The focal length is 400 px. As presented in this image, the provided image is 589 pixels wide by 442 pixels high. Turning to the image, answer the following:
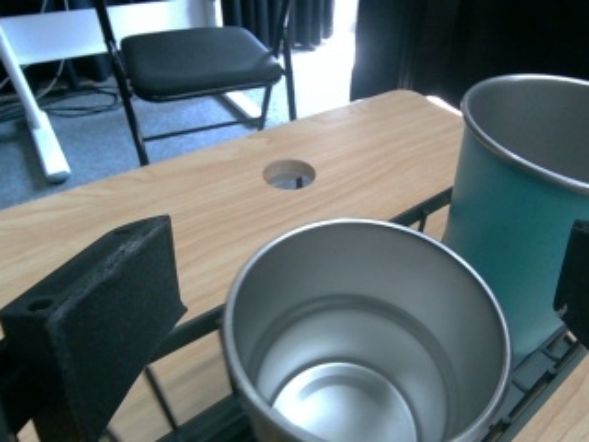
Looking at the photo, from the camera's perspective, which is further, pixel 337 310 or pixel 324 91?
pixel 324 91

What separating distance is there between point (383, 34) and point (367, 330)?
134.4 centimetres

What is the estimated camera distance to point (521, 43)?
1.15 m

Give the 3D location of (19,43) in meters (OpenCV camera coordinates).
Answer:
(-0.933, -0.606, 1.442)

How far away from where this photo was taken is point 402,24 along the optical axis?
1257 mm

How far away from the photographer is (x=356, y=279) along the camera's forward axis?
150 millimetres

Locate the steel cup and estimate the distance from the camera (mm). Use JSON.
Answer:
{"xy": [367, 336], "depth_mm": 157}

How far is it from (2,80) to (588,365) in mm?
2010

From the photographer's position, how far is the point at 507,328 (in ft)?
0.36

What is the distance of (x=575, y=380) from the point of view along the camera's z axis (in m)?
0.23

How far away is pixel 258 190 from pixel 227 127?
1.32 m

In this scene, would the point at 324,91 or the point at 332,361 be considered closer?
the point at 332,361

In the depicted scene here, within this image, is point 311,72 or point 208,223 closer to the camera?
point 208,223

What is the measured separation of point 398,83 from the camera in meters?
1.39

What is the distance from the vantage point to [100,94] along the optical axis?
72.38 inches

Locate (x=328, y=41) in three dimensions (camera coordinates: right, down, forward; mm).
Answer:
(210, -1090, 2413)

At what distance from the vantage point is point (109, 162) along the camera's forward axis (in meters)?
1.47

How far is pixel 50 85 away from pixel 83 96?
0.12 m
